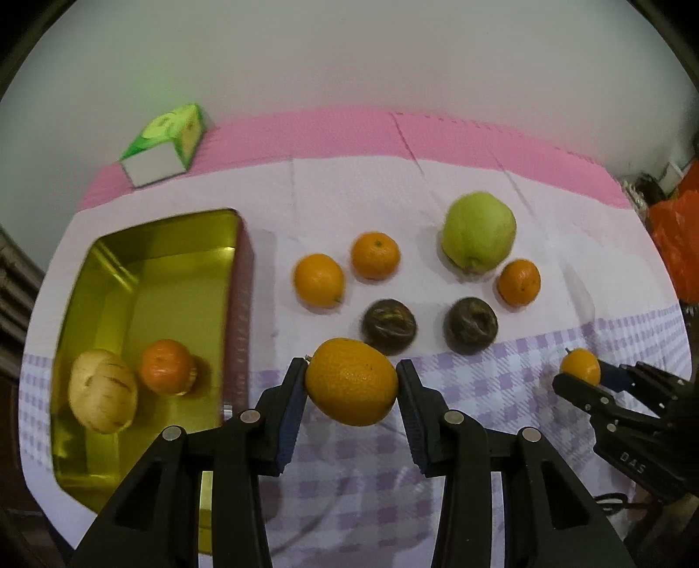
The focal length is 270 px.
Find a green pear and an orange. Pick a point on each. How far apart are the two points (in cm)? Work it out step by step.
Green pear: pixel (479, 231), depth ≈ 18.5 cm
Orange: pixel (350, 381), depth ≈ 9.5 cm
Offset in the image plane ≈ 12.8 cm
Depth offset = 18.5 - 9.5 = 9.0 cm
Total distance = √(offset in the image plane² + depth offset²) = √(12.8² + 9.0²) = 15.6 cm
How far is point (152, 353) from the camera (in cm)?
14.0
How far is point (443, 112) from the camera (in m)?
0.368
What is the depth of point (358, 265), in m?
0.202
